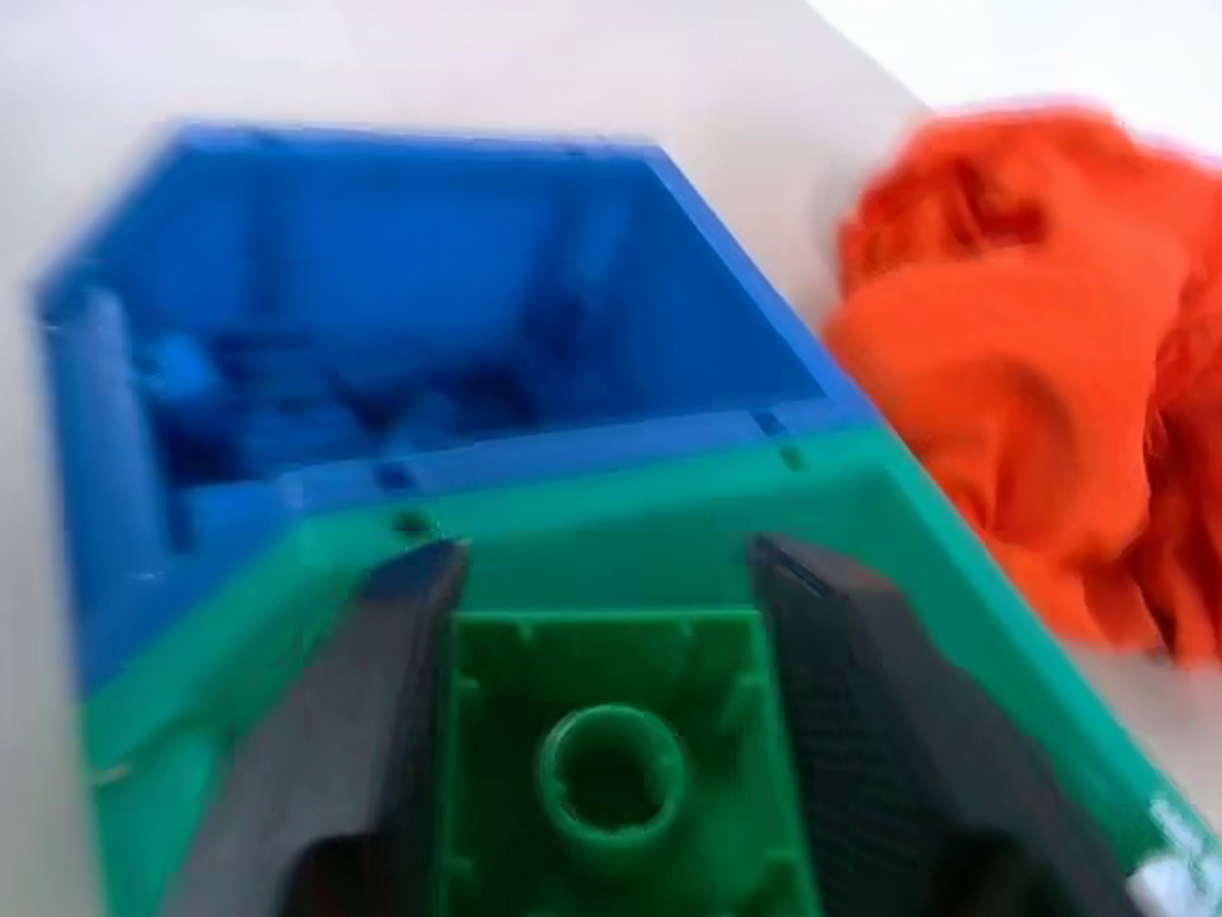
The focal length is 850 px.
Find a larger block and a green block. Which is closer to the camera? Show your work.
Larger block: pixel (312, 320), depth ≈ 22.8 cm
Green block: pixel (625, 849), depth ≈ 7.4 cm
Compare the depths: 7.4 < 22.8
Answer: green block
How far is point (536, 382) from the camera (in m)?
0.27
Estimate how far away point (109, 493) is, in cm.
16.2
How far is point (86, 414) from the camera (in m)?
0.18
